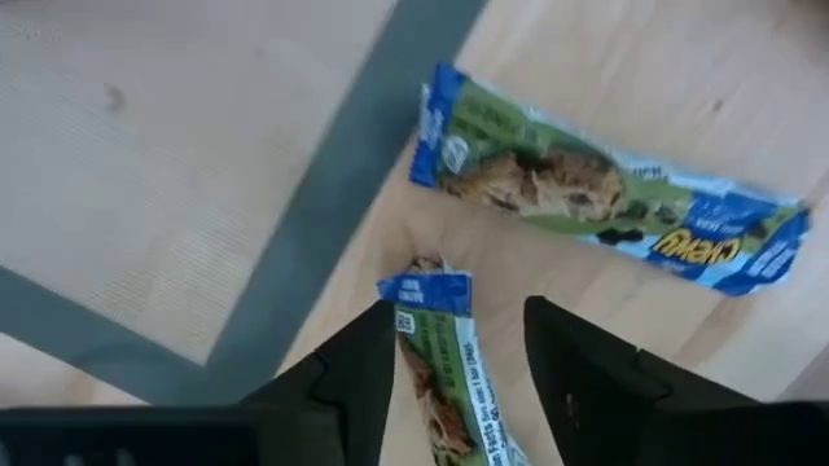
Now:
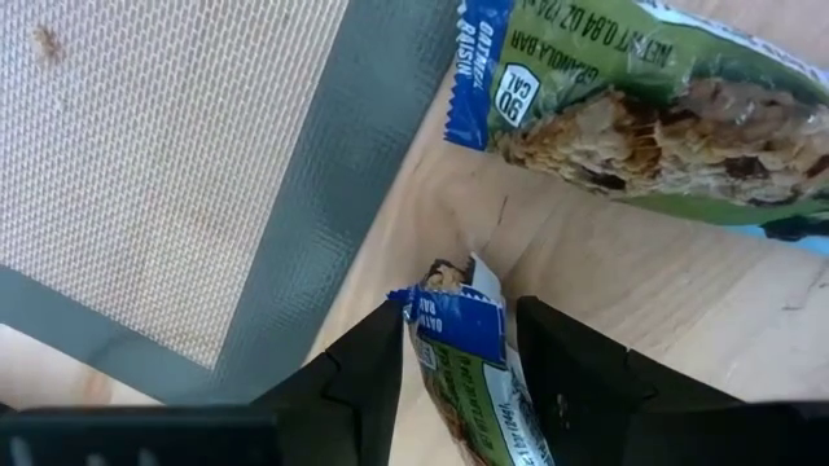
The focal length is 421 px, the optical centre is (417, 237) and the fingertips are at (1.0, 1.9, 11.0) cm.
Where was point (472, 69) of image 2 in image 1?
[429, 137]
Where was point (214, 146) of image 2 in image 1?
[236, 176]
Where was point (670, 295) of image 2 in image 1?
[556, 290]
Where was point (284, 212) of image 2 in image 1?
[285, 229]
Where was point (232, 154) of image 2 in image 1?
[251, 182]
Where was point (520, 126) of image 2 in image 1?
[457, 172]
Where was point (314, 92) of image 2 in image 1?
[318, 144]
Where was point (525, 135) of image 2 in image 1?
[461, 178]
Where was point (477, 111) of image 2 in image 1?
[431, 163]
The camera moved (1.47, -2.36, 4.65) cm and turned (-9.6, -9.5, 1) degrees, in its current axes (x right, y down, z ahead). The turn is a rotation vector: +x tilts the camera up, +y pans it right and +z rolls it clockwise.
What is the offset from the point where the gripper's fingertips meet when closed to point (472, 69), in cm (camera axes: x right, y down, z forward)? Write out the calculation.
Match in image 1: (429, 137)
Lens distortion: small
Corrected for the turn = (429, 137) rotated by (9.6, 9.5, -1) degrees = (500, 55)
Disparity in x = 500 − 472 = 28 px
Pixels from centre = 500 − 417 = 83 px
Depth = (focal length × move right − pixels from centre × move ahead) ÷ disparity = (421 × 1.47 − 83 × 4.65) ÷ 28 = (618.87 − 385.95) ÷ 28 = 232.92 ÷ 28 = 8.3 cm
Right of the camera = (x − centre x) × depth ÷ focal length = (472 − 417) × 8.3 ÷ 421 = 1.1 cm
Down from the camera = (y − centre y) × depth ÷ focal length = (69 − 237) × 8.3 ÷ 421 = -3.3 cm
From the fingertips = (right, down, depth) − fingertips = (1.1, -3.3, 8.3) − (1.0, 1.9, 11.0) = (0.1, -5.2, -2.7) cm
Is that point where the fingertips would close? no
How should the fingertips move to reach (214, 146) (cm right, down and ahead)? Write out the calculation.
Match in image 1: (236, 176)
Lens distortion: small
Corrected for the turn = (236, 176) rotated by (9.6, 9.5, -1) degrees = (307, 110)
Disparity in x = 307 − 214 = 93 px
Pixels from centre = 307 − 417 = -110 px
Depth = (focal length × move right − pixels from centre × move ahead) ÷ disparity = (421 × 1.47 − (-110) × 4.65) ÷ 93 = (618.87 − (-511.5)) ÷ 93 = 1130.37 ÷ 93 = 12.2 cm
Right of the camera = (x − centre x) × depth ÷ focal length = (214 − 417) × 12.2 ÷ 421 = -5.9 cm
Down from the camera = (y − centre y) × depth ÷ focal length = (146 − 237) × 12.2 ÷ 421 = -2.6 cm
From the fingertips = (right, down, depth) − fingertips = (-5.9, -2.6, 12.2) − (1.0, 1.9, 11.0) = (-6.9, -4.5, 1.2) cm
Is that point where the fingertips would close? no
